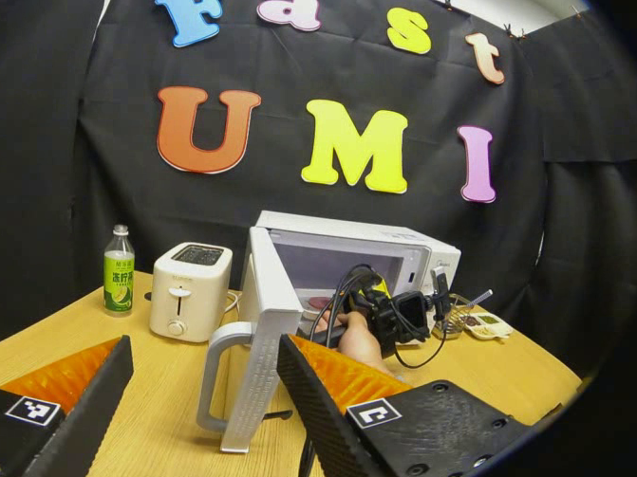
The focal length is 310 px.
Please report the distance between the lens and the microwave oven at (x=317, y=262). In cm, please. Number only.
62.9

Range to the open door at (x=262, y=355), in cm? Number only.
20.5

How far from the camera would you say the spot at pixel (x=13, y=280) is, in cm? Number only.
49.8

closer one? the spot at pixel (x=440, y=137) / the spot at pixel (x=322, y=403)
spot at pixel (x=322, y=403)

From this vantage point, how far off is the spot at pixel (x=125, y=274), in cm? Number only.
45.5

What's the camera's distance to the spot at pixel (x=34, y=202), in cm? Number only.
53.4

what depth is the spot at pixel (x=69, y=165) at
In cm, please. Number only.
62.4

